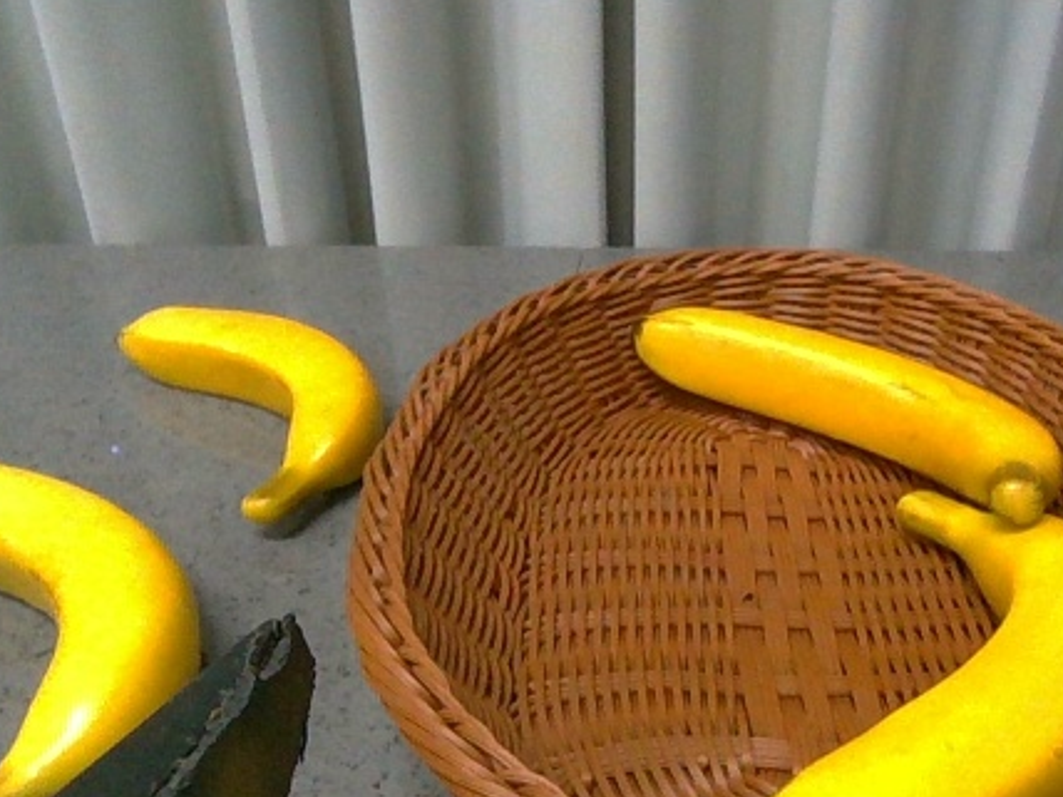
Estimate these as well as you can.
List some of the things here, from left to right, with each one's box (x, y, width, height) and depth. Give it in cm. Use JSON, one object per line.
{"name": "yellow banana", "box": [119, 305, 263, 219], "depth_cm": 40.8}
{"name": "yellow banana", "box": [636, 308, 427, 216], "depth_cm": 36.2}

